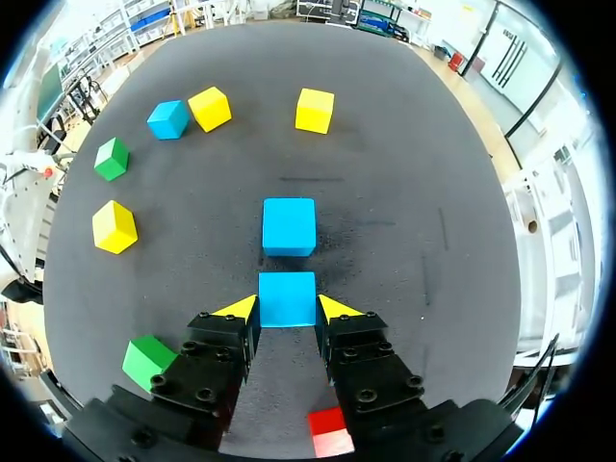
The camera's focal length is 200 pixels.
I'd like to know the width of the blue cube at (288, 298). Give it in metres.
0.030 m.
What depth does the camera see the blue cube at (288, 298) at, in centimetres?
10.2 cm.
